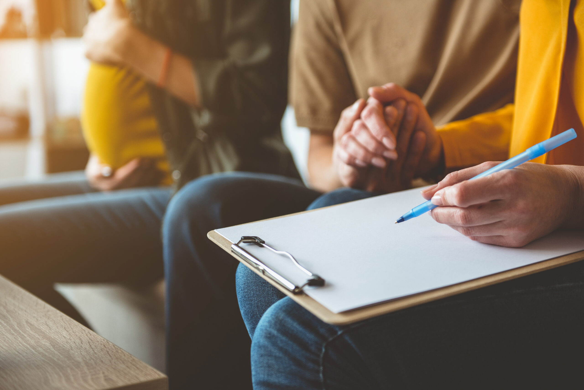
Query: Next, the distance between the blue ballpoint pen at pixel <504, 165> and the orange bracelet at pixel <165, 69>. No need to be exact. Reply in plain English.
Result: Straight line: 58cm.
